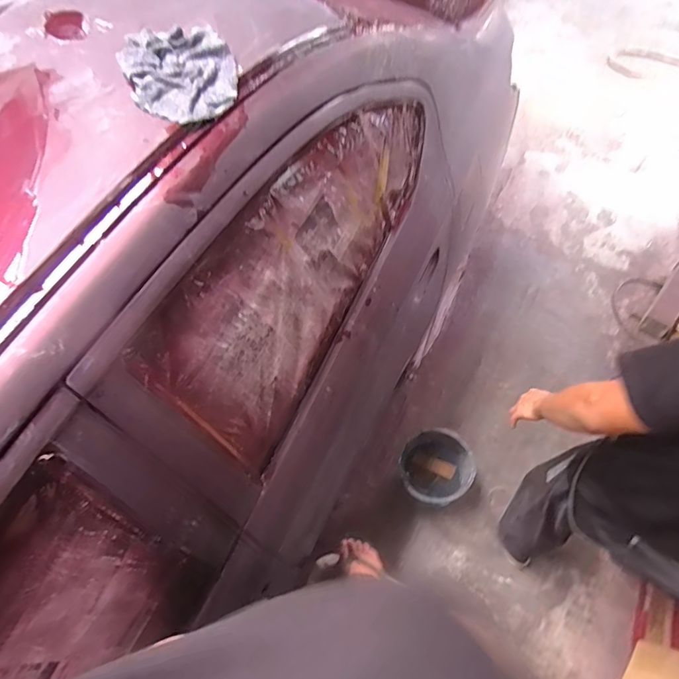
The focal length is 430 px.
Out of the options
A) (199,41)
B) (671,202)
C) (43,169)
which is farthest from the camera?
(671,202)

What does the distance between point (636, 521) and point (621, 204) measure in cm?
180.3

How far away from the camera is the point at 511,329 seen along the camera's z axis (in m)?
1.91

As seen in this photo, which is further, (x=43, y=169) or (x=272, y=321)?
(x=272, y=321)

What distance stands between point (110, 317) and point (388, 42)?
707 millimetres

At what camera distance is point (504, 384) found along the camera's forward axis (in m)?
1.81

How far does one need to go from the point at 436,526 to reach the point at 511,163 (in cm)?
180.0

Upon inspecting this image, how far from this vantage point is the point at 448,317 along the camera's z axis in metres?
1.97

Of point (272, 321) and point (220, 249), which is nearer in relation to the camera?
point (220, 249)

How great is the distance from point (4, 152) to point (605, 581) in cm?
190.1

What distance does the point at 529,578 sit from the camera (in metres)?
1.49

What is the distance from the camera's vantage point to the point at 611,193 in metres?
2.07

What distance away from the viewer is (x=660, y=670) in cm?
105.4

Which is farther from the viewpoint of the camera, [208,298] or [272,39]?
[272,39]

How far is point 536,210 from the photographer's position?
2.10 metres

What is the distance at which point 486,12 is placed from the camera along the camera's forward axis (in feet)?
3.74

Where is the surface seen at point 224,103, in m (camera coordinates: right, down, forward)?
(-0.165, -0.336, 0.613)

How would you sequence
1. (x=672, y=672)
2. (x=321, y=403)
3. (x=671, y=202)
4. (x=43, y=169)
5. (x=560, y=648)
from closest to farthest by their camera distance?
(x=43, y=169)
(x=321, y=403)
(x=672, y=672)
(x=560, y=648)
(x=671, y=202)

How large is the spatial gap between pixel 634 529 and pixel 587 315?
1313mm

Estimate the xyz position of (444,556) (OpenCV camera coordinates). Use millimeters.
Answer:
(385, 795, 1580)

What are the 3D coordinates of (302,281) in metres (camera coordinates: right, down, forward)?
(-0.066, -0.102, 0.762)

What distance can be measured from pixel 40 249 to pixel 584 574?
1.77 metres

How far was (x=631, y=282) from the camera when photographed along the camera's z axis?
6.175ft
